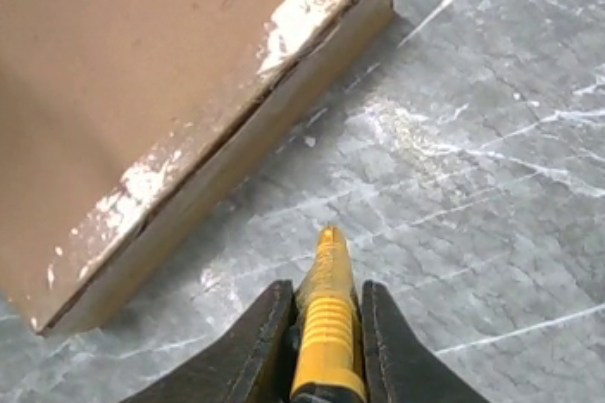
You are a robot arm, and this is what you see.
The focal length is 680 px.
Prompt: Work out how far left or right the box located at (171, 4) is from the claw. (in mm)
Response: left by 91

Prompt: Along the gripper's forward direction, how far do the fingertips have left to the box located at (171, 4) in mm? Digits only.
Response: 231

